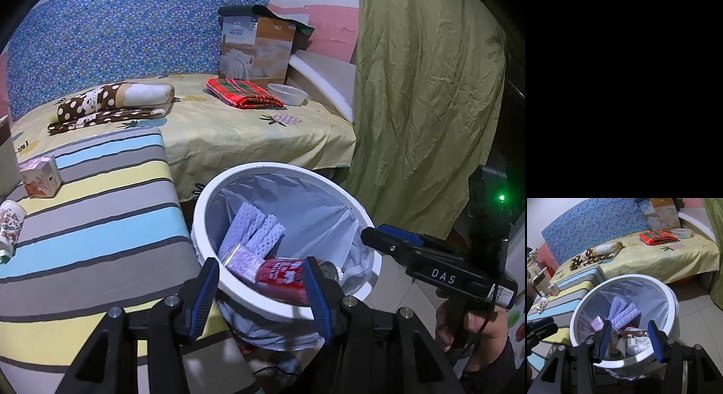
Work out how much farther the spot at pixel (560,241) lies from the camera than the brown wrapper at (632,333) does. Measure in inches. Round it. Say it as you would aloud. Thirty-seven inches.
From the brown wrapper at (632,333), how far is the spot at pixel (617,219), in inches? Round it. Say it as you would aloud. Fifty-seven inches.
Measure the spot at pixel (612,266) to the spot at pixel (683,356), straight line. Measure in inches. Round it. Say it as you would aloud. Twenty-three inches.
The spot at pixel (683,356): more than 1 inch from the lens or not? Yes.
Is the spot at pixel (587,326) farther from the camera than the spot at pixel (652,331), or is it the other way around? The spot at pixel (587,326).
